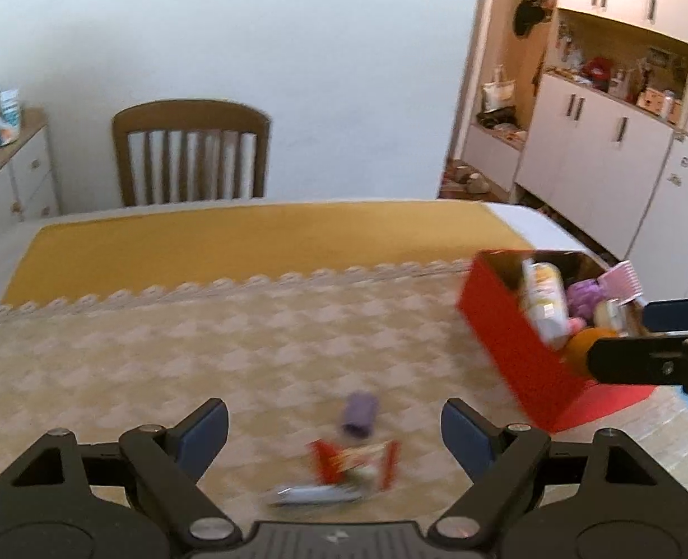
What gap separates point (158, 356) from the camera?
32.1cm

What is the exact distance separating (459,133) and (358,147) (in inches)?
81.09

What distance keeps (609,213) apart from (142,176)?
7.276 feet

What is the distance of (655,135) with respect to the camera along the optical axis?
5.230 ft

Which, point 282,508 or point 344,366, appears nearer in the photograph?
point 282,508

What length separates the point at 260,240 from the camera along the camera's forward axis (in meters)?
0.484

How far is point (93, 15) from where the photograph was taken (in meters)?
0.786

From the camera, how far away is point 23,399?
0.255 meters

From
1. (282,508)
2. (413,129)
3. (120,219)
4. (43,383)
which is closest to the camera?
(282,508)

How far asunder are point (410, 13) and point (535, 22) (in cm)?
213.2

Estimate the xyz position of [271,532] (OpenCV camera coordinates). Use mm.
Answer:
(-11, 39, 56)

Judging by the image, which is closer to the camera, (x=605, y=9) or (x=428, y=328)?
(x=428, y=328)

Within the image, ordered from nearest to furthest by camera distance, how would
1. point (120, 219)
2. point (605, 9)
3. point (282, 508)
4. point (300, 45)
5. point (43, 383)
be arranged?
point (282, 508), point (43, 383), point (120, 219), point (300, 45), point (605, 9)

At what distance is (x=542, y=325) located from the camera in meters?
0.351

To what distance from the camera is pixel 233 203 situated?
55.6 cm

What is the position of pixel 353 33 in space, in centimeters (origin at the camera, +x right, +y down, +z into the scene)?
(3.0, -72.1, 108.0)

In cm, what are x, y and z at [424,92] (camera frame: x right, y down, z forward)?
(26.3, -61.4, 126.4)

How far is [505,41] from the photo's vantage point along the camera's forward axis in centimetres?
264.8

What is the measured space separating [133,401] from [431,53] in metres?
1.297

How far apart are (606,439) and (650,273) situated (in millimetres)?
2259

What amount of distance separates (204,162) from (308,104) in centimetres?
34.8

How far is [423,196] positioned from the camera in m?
1.502
